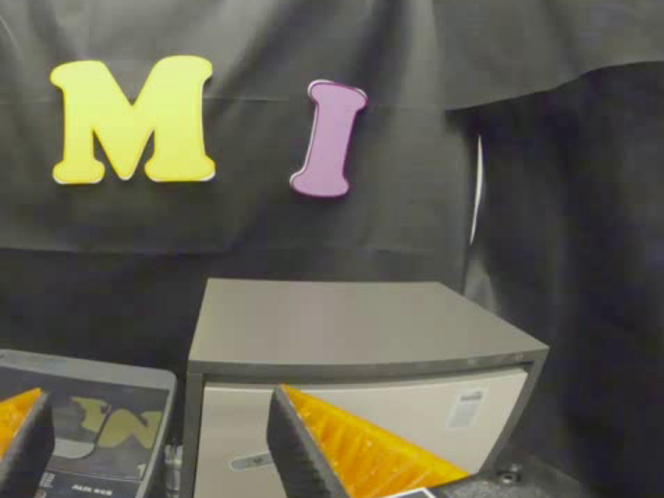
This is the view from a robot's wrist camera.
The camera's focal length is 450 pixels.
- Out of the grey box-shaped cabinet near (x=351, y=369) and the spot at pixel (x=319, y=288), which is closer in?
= grey box-shaped cabinet near (x=351, y=369)
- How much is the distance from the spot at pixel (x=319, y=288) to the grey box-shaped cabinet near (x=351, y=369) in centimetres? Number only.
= 27.6
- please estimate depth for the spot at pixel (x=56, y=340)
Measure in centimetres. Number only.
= 92.2
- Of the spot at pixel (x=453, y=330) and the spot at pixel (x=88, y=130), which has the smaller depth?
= spot at pixel (x=453, y=330)
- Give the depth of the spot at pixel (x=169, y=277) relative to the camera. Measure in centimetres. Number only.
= 95.8
